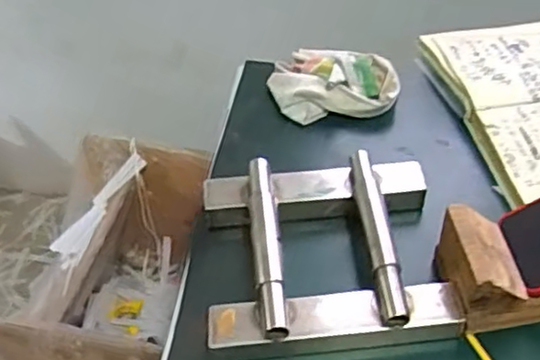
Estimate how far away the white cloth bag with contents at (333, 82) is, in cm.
69.5
